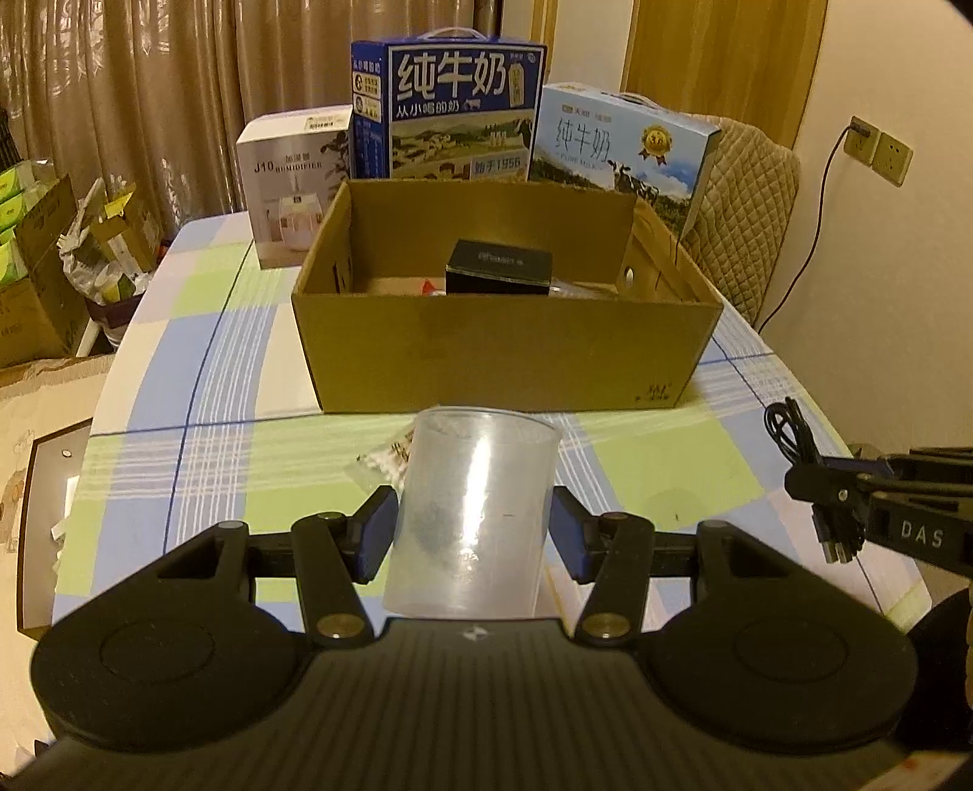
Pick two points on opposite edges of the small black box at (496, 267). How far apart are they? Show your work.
Actual span ≈ 8.0 cm
Edges: (446, 267), (551, 267)
Span in pixels = 551 - 446 = 105 px
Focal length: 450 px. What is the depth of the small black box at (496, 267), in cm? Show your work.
Distance from the camera = focal length × actual span / span in pixels = 450 × 8.0 / 105 = 34.3 cm
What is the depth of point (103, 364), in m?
0.75
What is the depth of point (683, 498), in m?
0.34
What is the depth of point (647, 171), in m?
0.58
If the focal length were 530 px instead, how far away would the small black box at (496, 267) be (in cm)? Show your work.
Distance from the camera = focal length × actual span / span in pixels = 530 × 8.0 / 105 = 40.4 cm
